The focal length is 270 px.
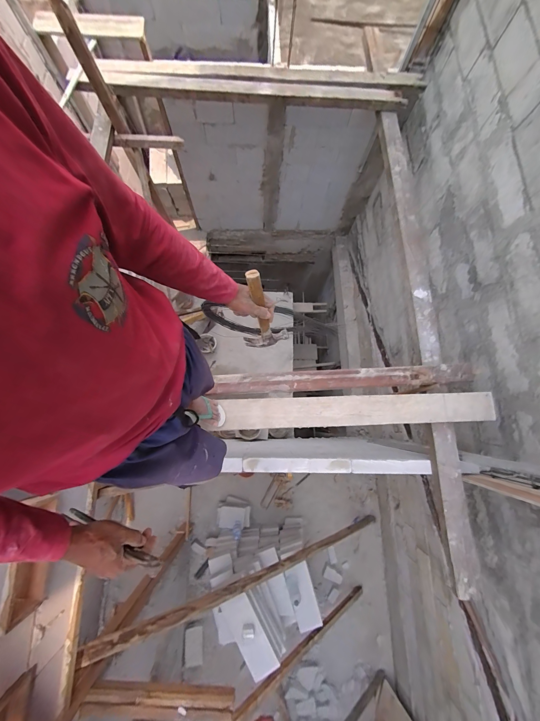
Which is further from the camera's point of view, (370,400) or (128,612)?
(128,612)

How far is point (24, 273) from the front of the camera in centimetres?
17.0

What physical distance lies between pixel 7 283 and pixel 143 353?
14.9cm

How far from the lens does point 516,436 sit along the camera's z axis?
1464 millimetres

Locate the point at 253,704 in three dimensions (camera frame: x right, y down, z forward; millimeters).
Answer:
(-110, 2267, 1787)

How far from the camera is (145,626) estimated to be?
1443 millimetres

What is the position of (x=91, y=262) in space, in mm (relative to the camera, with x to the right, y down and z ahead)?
(-139, -76, 211)

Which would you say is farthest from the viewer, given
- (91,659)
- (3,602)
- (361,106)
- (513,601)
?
(361,106)

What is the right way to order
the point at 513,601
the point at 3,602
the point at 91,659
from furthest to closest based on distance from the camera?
the point at 513,601 → the point at 91,659 → the point at 3,602

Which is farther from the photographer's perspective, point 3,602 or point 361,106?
point 361,106

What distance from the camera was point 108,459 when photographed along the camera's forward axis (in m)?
0.398

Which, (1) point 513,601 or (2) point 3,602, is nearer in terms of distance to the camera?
(2) point 3,602

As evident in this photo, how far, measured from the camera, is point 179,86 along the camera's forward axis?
1.734m

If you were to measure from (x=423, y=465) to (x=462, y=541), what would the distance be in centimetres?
37.5

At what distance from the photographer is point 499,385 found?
5.040 feet

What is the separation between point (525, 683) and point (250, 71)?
12.930 feet

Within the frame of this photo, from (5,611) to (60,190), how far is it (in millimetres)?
1265

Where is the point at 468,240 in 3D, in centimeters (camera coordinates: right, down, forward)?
(129.6, -78.5, 176.6)

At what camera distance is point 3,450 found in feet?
0.658

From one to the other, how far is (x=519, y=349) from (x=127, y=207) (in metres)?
1.869

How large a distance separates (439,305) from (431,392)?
87.3 cm

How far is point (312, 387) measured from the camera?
4.712ft

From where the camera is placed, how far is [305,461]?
1.482 m
